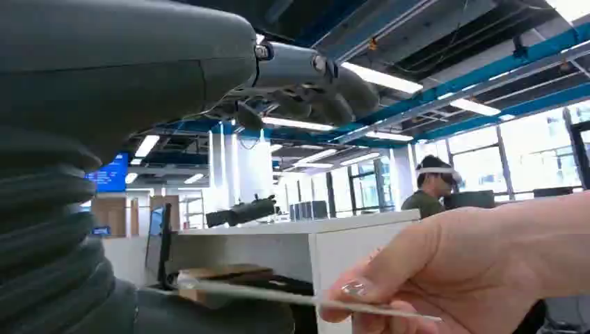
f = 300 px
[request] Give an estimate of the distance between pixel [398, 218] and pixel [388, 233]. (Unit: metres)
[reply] 0.028
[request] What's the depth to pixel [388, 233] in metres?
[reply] 0.439
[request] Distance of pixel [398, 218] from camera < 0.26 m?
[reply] no
